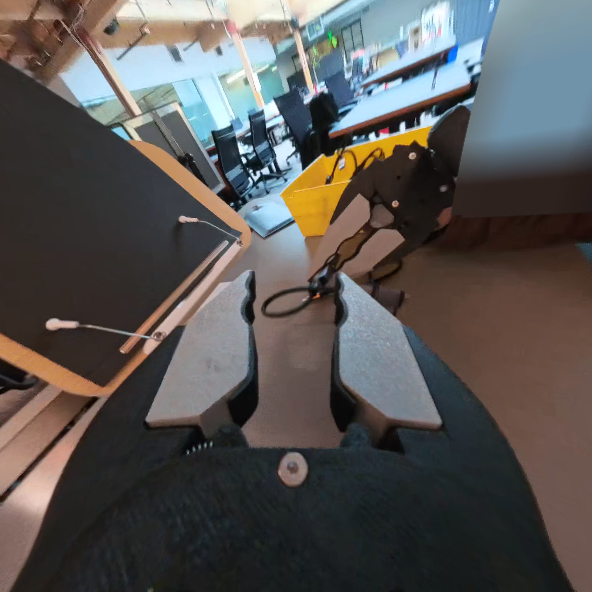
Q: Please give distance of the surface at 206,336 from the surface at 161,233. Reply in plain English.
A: Straight-line distance, the surface at 206,336 to the surface at 161,233: 31.3 cm.
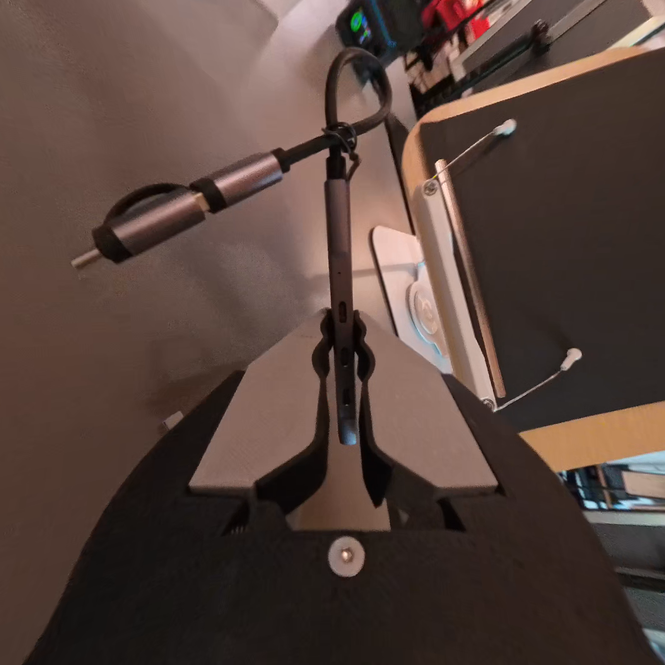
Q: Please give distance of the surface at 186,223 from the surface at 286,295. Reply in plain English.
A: Straight-line distance, the surface at 186,223 to the surface at 286,295: 14.2 cm.
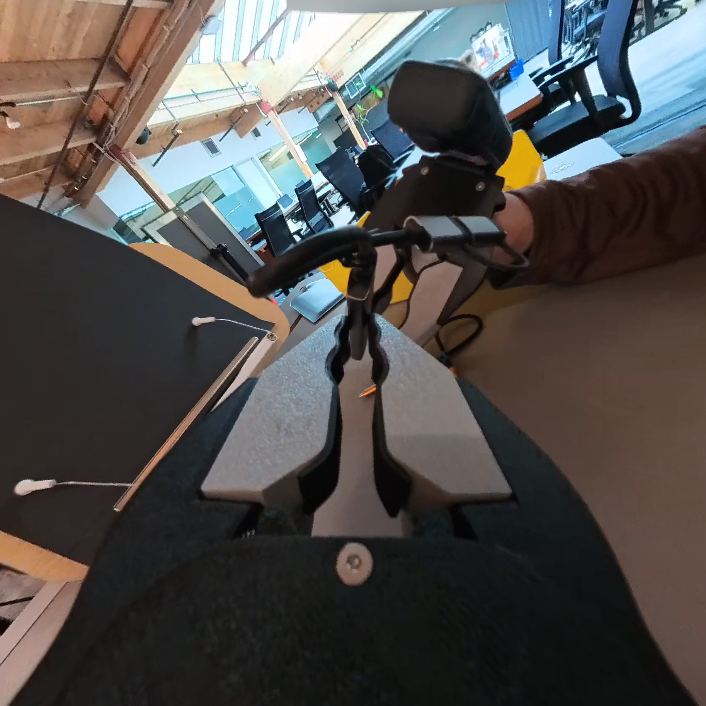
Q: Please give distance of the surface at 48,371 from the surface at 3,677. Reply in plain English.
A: Straight-line distance, the surface at 48,371 to the surface at 3,677: 34.0 cm.
